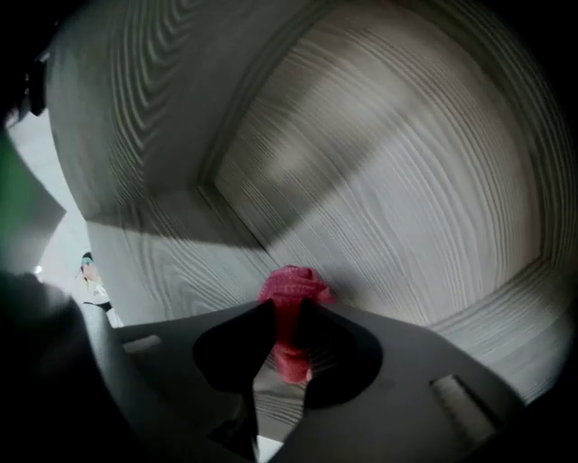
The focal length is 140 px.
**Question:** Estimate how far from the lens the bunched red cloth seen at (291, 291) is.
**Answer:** Approximately 94 mm.

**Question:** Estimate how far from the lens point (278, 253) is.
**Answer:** Approximately 137 mm.

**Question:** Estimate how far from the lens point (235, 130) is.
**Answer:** Approximately 105 mm.

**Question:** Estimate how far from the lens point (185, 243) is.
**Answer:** Approximately 94 mm.

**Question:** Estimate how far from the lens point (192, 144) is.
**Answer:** Approximately 89 mm.

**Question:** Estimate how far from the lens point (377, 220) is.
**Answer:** Approximately 83 mm.

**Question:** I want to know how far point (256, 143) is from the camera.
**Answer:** The depth is 101 mm.

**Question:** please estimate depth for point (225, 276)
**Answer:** Around 103 mm.

